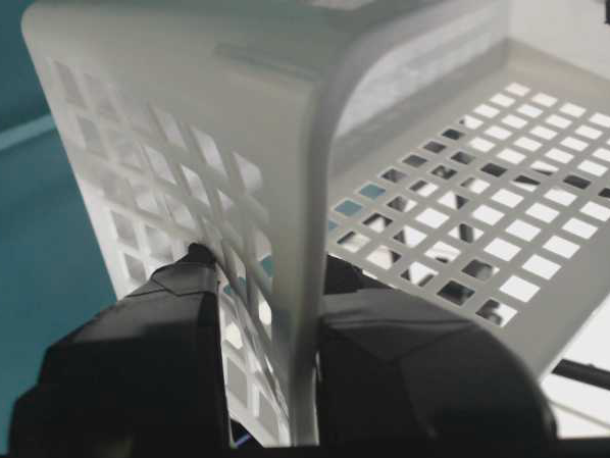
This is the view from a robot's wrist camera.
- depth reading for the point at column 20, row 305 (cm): 58.8
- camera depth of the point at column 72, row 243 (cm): 62.3
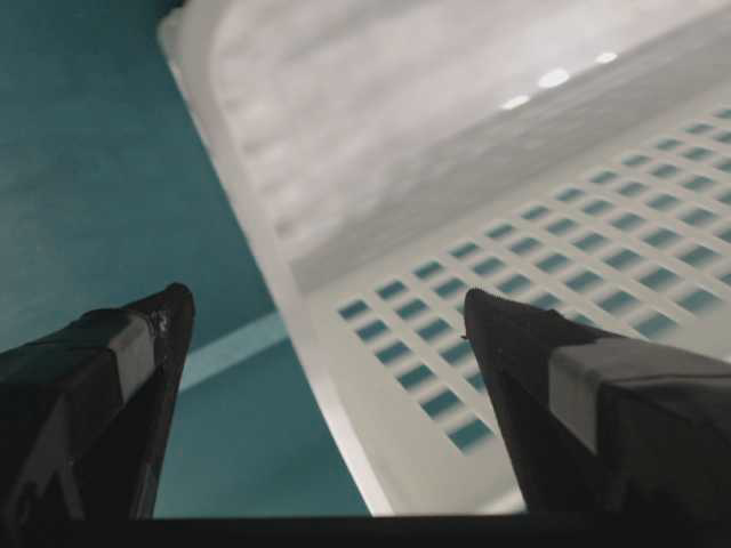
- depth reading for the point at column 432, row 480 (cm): 19.2
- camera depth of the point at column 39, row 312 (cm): 24.3
